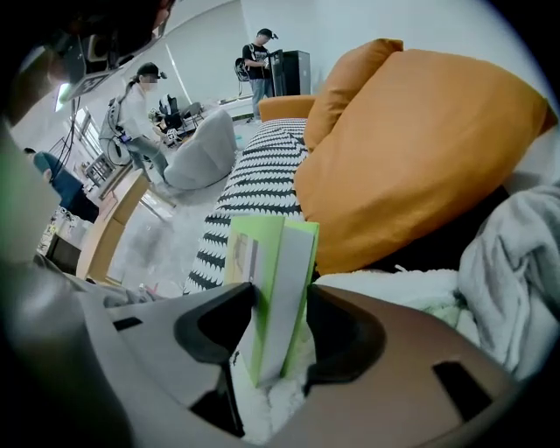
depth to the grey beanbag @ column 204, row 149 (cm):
78.7
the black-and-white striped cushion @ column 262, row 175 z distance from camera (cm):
45.8
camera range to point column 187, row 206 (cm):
98.9
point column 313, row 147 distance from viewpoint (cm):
40.6
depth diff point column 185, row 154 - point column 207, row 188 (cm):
-33.3
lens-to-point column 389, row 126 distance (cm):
12.3
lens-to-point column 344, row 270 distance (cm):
19.0
